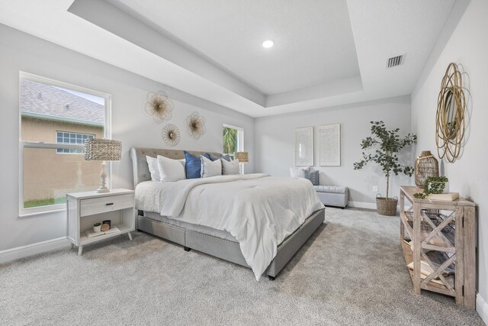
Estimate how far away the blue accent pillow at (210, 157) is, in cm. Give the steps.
Edges: (203, 153), (217, 159)
Actual size ≈ 29.8 cm
Apparent size = √((217 - 203)² + (159 - 153)²) = 15 px
Focal length ≈ 210 px
Depth = focal length × actual size / apparent size = 210 × 29.8 / 15 = 417.2 cm
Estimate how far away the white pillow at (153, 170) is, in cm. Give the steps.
Edges: (151, 156), (155, 181)
Actual size ≈ 39.0 cm
Apparent size = √((155 - 151)² + (181 - 156)²) = 25 px
Depth = focal length × actual size / apparent size = 210 × 39.0 / 25 = 327.6 cm
